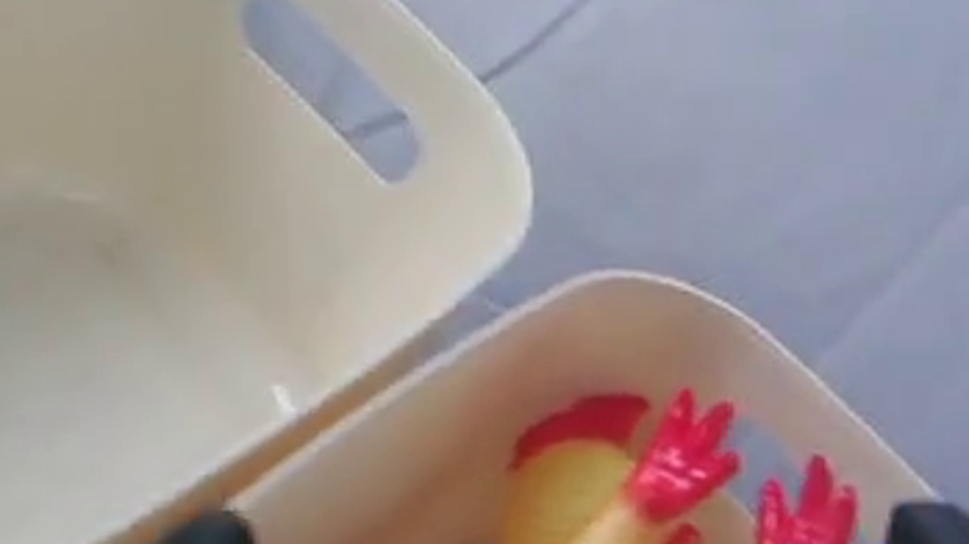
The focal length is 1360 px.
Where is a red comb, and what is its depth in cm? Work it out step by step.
Pixel: (606, 420)
Edges: (521, 437), (644, 415)
Size in pixels = √((644 - 521)² + (437 - 415)²) = 125 px
Actual size ≈ 3.8 cm
Distance = focal length × actual size / size in pixels = 1360 × 3.8 / 125 = 41.3 cm
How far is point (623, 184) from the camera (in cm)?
59.6
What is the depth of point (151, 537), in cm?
26.3
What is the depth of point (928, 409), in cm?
53.4
